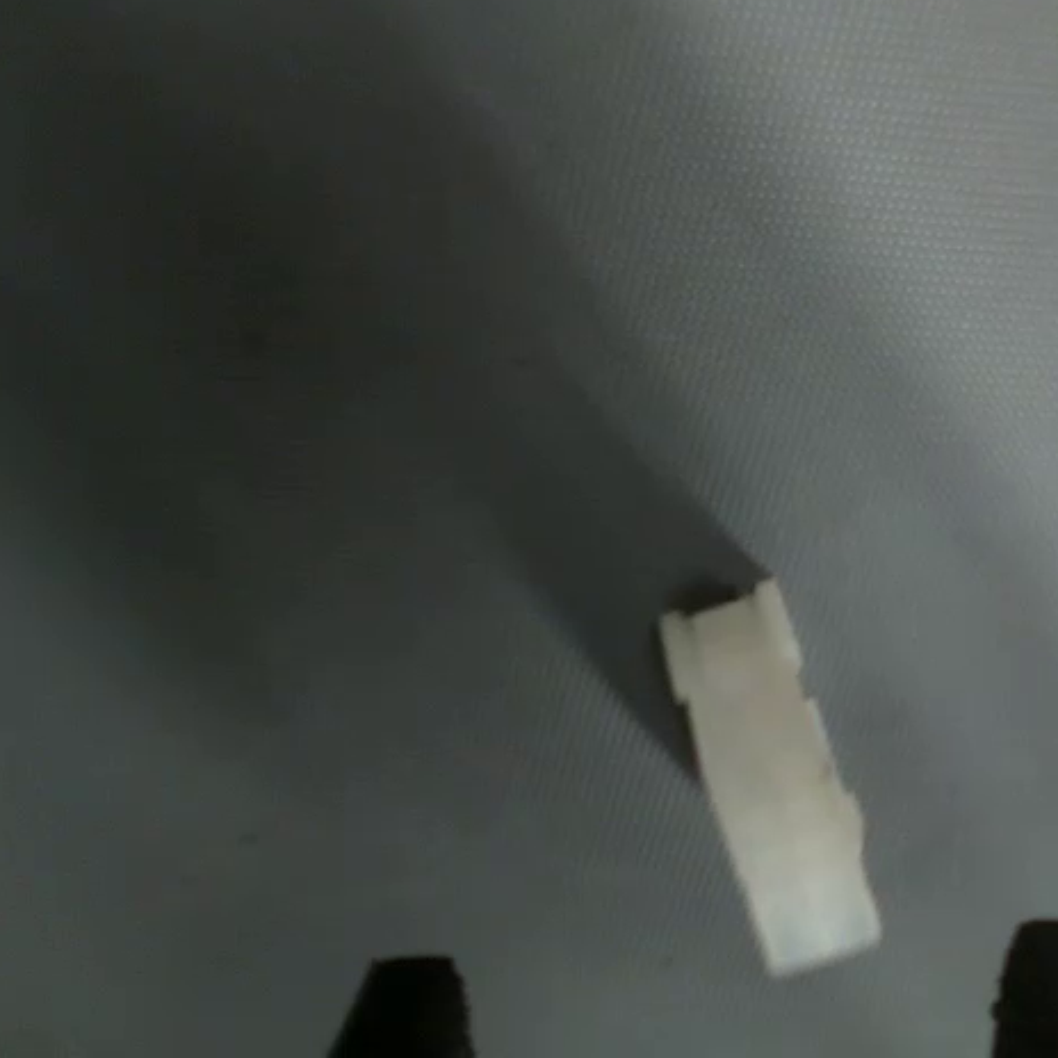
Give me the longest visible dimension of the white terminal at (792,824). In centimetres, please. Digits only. 3.2
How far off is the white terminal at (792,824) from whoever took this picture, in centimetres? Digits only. 11.6
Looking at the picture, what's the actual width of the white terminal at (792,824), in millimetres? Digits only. 11
